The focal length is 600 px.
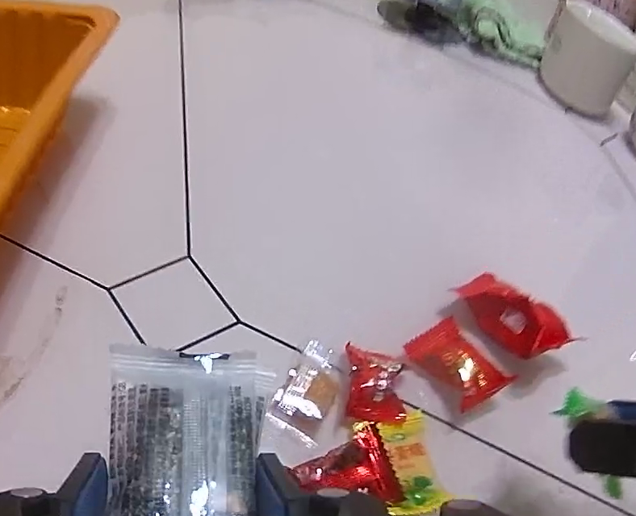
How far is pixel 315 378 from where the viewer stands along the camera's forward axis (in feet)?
0.821

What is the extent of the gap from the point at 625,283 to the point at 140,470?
0.354 meters

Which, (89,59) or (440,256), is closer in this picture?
(89,59)

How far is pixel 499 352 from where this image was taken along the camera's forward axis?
0.304 metres

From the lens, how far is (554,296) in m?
0.347

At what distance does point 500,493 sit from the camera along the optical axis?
0.825 ft

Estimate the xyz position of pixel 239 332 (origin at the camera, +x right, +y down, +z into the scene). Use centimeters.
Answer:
(-3.6, 3.4, 27.1)

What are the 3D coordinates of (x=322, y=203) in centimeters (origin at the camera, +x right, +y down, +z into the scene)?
(0.3, -3.1, 34.3)

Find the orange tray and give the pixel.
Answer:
[4, 133]

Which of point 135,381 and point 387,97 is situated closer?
point 135,381

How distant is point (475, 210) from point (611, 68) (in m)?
0.244

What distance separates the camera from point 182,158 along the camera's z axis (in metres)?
0.340

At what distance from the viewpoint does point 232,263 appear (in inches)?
11.70

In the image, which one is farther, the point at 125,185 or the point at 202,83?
the point at 202,83

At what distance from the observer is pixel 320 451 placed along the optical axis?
242 millimetres

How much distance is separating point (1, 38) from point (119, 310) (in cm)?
19.0

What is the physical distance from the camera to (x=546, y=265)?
14.30 inches

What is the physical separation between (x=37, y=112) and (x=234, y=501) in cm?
19.1
